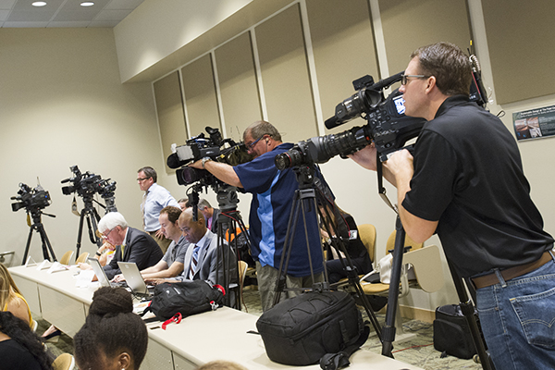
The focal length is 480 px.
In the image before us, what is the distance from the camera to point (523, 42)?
2900mm

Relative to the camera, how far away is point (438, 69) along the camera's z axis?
4.11 feet

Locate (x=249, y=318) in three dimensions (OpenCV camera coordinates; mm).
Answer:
(-124, 587, 2104)

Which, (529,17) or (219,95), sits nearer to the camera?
(529,17)

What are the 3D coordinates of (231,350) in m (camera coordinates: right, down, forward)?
(-0.17, 0.60, 1.74)

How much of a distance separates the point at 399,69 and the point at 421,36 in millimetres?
287

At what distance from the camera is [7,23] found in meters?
6.46

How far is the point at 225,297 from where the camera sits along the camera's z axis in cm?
268

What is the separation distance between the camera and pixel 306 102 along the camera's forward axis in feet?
14.9

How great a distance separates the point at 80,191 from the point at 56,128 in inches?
62.1

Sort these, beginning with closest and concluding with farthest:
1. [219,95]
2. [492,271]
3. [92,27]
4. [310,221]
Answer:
[492,271] < [310,221] < [219,95] < [92,27]

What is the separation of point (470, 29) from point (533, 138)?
835 mm

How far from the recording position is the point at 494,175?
1.15m

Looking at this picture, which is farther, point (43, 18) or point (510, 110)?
point (43, 18)

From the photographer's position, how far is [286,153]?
2.08 metres

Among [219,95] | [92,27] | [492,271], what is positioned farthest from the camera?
[92,27]

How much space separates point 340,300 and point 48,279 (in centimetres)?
313

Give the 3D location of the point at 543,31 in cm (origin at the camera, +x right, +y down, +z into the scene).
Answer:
(155, -89, 279)

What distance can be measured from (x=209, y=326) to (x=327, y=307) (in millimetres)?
706

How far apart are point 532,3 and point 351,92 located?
1.54 m

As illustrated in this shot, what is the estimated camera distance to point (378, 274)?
136 inches

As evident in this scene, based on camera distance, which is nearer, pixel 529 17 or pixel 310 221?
pixel 310 221

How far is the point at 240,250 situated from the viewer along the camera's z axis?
4.44 m
